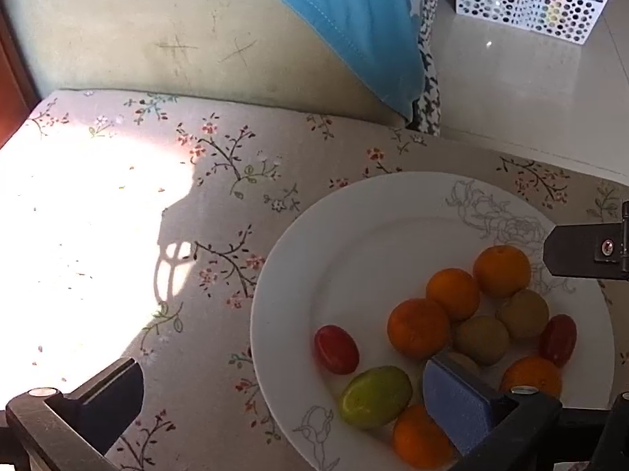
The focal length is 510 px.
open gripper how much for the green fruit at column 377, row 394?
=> Around 3.6 centimeters
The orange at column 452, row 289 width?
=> Around 2.9 centimeters
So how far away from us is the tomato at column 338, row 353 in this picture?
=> Around 24.8 centimeters
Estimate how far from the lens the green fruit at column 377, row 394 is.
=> Around 22.7 centimeters
